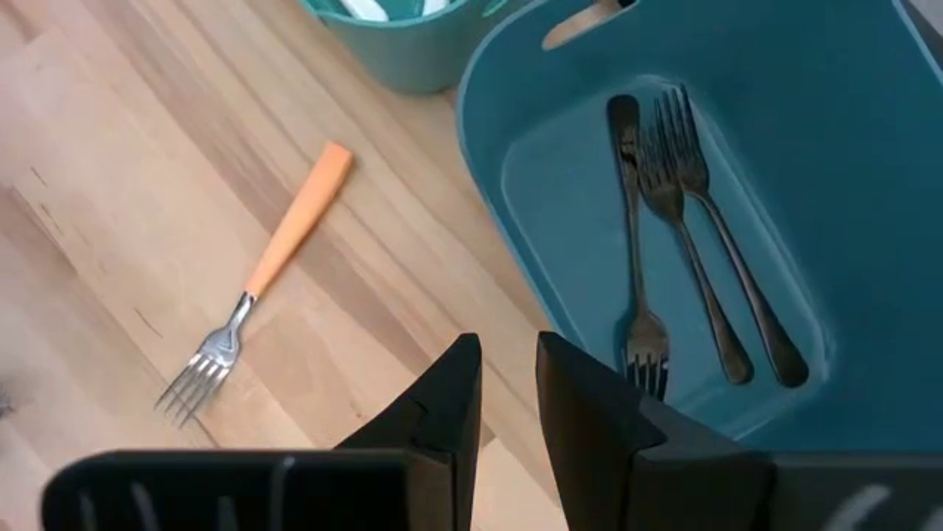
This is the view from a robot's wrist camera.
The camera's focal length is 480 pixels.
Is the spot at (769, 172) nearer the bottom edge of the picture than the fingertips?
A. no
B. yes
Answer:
A
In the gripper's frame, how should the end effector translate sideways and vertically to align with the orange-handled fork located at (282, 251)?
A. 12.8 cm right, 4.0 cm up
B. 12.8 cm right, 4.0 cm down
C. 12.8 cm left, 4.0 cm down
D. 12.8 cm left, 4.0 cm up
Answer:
C
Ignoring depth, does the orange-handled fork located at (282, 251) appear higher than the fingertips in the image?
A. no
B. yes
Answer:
B
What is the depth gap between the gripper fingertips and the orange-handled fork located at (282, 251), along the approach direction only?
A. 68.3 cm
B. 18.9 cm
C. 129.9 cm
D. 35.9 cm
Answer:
B
